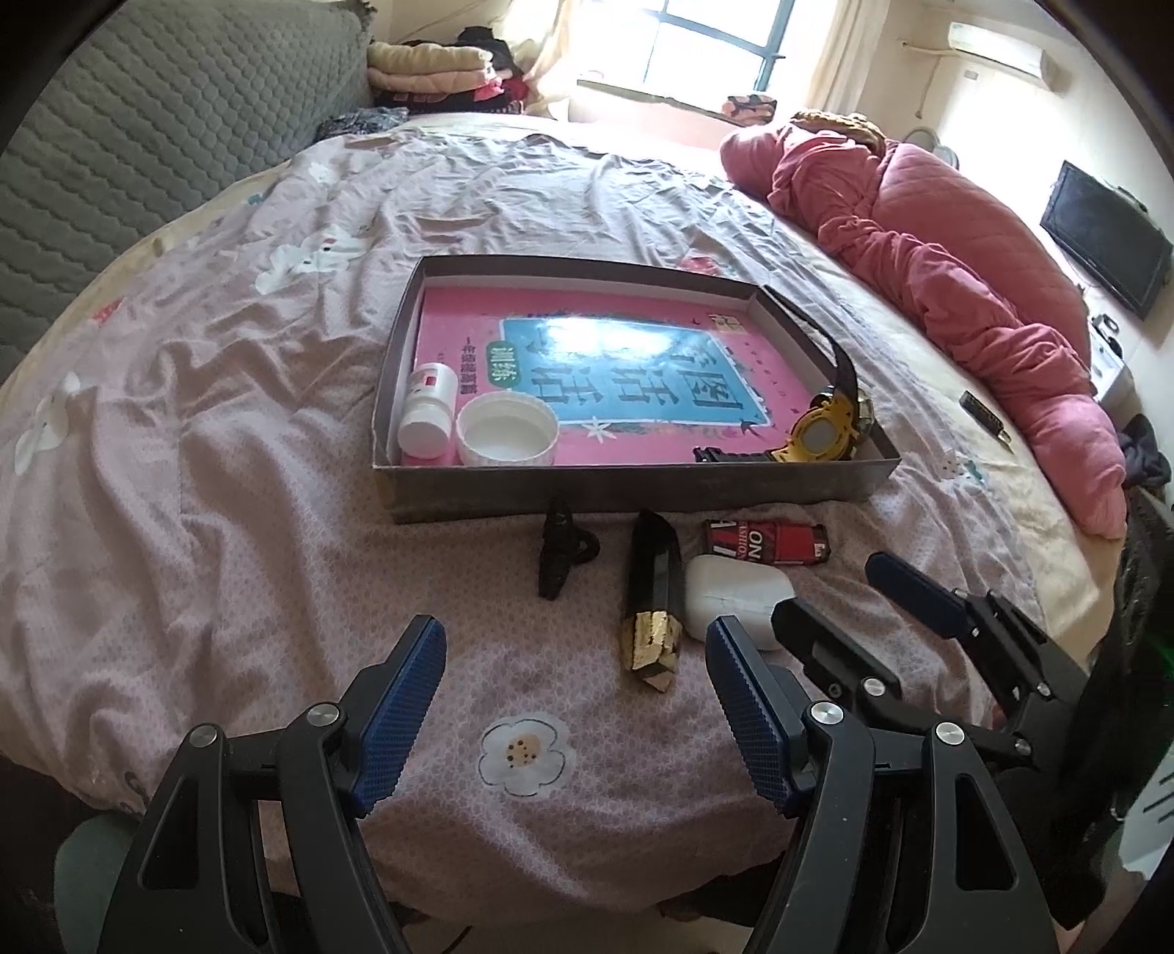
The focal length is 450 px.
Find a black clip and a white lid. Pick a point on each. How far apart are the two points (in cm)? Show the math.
Black clip: at (562, 547), depth ≈ 19.8 cm
White lid: at (507, 439), depth ≈ 21.3 cm
Offset across the image ≈ 5.7 cm
Depth offset = 21.3 - 19.8 = 1.5 cm
Distance = √(offset across the image² + depth offset²) = √(5.7² + 1.5²) = 5.9 cm
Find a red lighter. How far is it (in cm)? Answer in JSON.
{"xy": [767, 544], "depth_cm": 22.2}
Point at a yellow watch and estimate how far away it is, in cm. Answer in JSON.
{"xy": [822, 434], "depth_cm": 23.9}
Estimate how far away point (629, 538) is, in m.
0.211
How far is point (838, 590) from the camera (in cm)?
21.5
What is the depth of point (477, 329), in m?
0.289
